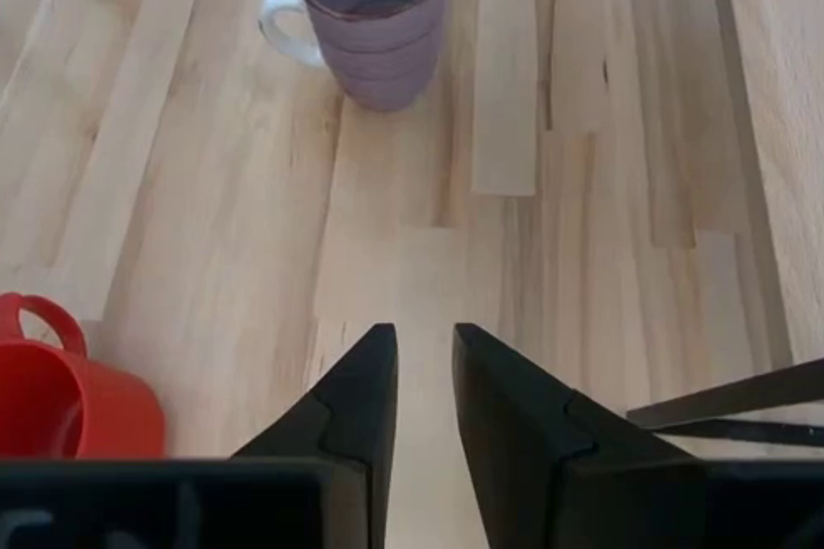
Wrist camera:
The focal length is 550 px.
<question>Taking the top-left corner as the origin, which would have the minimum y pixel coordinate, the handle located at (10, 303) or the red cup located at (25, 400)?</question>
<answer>the handle</answer>
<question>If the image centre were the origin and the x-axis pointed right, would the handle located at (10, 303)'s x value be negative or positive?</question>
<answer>negative</answer>
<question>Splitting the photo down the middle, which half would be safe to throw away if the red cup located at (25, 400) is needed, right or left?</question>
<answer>right</answer>
